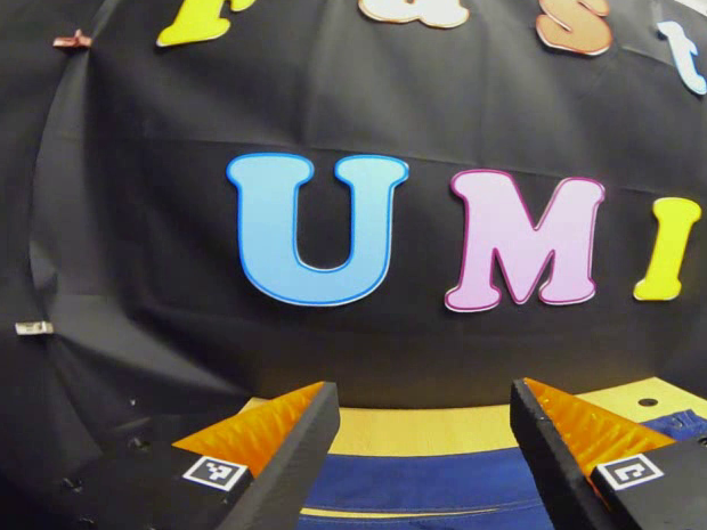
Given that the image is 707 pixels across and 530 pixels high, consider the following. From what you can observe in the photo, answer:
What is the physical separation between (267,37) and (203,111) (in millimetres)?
203

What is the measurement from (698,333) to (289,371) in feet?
3.35

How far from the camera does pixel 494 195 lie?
61.2 centimetres

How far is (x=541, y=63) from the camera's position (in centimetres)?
55.3

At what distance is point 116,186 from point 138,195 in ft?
0.22

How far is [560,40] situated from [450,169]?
426 millimetres

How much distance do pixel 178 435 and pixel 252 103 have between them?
825 millimetres

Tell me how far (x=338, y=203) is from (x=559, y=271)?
447mm

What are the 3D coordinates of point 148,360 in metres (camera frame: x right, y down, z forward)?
(-0.458, 0.248, 0.690)

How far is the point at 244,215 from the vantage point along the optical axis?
636 mm

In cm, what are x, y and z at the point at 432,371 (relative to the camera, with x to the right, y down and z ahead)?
(15.3, 25.1, 71.0)

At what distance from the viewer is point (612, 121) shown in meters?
0.56

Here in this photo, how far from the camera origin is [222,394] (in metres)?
0.76

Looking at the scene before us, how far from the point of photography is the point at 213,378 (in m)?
0.74

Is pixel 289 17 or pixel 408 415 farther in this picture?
pixel 408 415

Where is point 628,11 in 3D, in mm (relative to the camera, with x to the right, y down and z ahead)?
(648, -700, 485)

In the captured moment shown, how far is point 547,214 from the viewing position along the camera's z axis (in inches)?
23.97

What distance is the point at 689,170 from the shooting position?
55.1cm

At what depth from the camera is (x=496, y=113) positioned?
0.58 m
